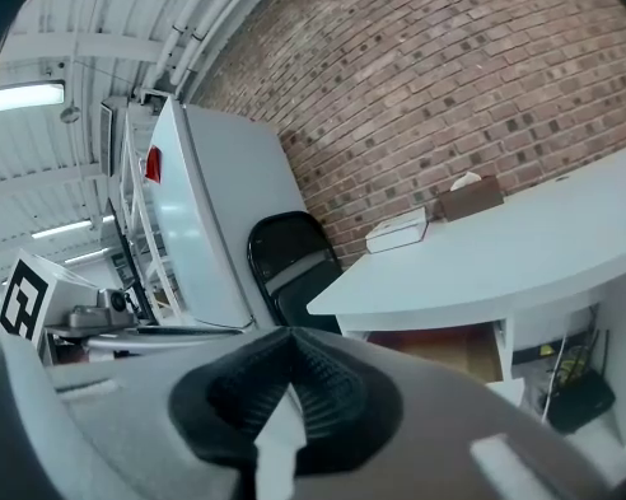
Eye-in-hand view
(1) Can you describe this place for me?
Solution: It looks like an indoor workspace, seen tilted through a wide-angle lens from just behind a gripper with dark ribbed fingers. On the right is a white desk with a couple of boxes on it, and a black chair sits beside a tall pale cabinet or fridge. On the left are a box with a black-and-white marker pattern and some cluttered equipment beneath a white ceiling with long lights.
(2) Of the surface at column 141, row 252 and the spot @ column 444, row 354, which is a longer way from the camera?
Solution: surface at column 141, row 252
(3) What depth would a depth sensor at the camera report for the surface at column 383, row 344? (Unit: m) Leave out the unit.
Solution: 0.533
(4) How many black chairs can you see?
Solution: Just one.
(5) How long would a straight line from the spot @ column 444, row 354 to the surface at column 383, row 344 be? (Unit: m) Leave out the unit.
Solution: 0.172
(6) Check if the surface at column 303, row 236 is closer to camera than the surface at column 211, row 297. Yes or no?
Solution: no
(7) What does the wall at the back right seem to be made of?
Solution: It seems to be made of reddish-brown bricks.
